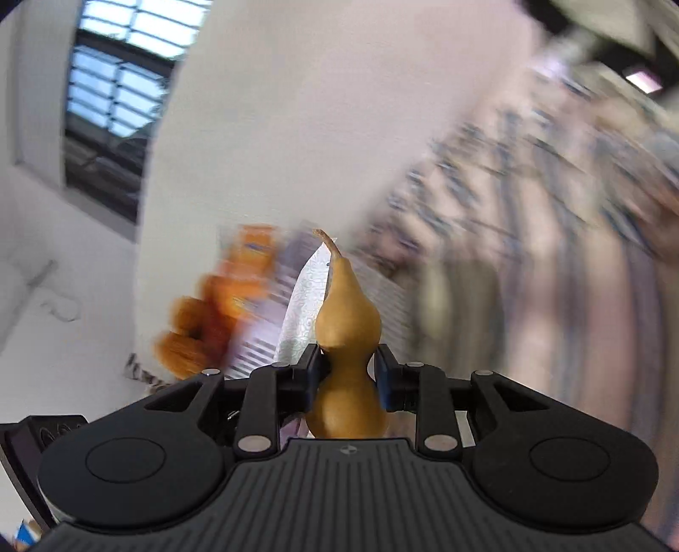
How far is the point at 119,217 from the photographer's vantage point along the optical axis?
1379 millimetres

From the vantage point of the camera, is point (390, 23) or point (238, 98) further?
point (238, 98)

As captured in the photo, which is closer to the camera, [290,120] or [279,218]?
[290,120]

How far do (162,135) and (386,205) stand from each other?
492mm

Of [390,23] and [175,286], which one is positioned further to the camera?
[175,286]

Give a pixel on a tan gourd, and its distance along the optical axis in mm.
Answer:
[346,335], 125 mm

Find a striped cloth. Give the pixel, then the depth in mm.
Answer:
(530, 234), 238 mm

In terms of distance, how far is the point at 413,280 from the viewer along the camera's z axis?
39.5cm

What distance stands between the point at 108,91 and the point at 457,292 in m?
1.99

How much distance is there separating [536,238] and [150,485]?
280 mm

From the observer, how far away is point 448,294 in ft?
1.05

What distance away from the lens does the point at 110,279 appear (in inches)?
60.97

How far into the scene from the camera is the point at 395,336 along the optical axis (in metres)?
0.34

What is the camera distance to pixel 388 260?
1.526ft

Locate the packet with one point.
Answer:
(306,306)

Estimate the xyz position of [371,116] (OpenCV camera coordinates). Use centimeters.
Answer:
(3.5, -24.0, 40.5)

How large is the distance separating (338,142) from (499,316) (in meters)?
0.35

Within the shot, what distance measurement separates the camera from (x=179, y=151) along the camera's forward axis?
54.6 cm

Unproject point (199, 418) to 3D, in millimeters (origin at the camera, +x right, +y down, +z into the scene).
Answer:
(-34, 31, 64)

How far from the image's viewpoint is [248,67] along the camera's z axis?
39.2 cm
